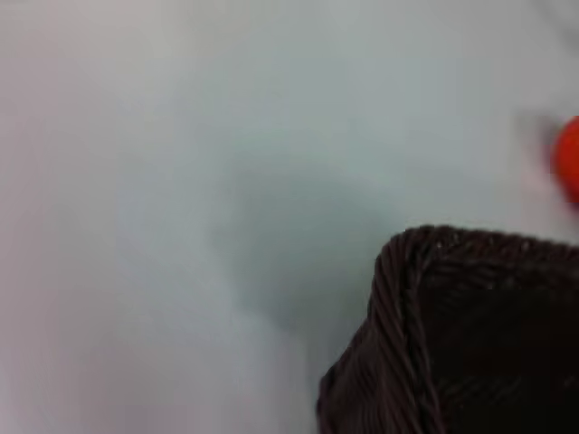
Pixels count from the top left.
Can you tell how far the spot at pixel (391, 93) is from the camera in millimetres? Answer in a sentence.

The camera is 419 millimetres from the spot at pixel (391, 93).

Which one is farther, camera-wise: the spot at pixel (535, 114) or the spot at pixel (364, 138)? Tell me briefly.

The spot at pixel (535, 114), I'd say.

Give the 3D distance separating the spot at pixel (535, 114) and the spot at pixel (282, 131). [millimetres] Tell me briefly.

Best guess: 229 millimetres.

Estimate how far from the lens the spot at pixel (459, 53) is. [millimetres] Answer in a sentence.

The spot at pixel (459, 53) sits about 466 millimetres away.

